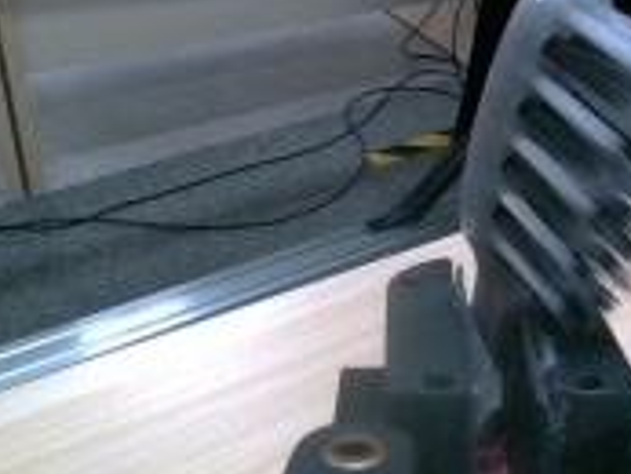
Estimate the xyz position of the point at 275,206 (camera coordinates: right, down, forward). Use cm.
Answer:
(-7.2, -5.9, 156.8)

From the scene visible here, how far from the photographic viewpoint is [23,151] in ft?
4.754

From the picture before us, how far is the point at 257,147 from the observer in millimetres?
1716

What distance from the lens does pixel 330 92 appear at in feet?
6.279

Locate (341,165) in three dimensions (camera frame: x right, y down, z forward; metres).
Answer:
(0.060, -0.150, 1.701)

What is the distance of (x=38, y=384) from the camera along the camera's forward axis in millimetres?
387

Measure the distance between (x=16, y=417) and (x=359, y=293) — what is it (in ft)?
0.612

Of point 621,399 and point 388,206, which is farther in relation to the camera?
point 388,206

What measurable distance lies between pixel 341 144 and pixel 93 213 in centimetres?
55.5

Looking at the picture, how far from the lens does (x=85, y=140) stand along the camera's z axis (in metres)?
1.655

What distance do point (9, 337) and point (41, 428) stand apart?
966 mm

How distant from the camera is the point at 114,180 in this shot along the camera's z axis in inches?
62.32

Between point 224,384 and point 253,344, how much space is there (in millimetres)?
30

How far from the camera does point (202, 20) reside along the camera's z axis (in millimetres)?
1531

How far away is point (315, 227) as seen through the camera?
5.017 ft

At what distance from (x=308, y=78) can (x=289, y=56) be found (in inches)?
4.06

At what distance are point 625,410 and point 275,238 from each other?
4.716 feet

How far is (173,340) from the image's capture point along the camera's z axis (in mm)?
414

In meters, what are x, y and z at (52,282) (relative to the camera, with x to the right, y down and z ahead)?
(-0.428, 0.078, 1.363)

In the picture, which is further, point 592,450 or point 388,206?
point 388,206
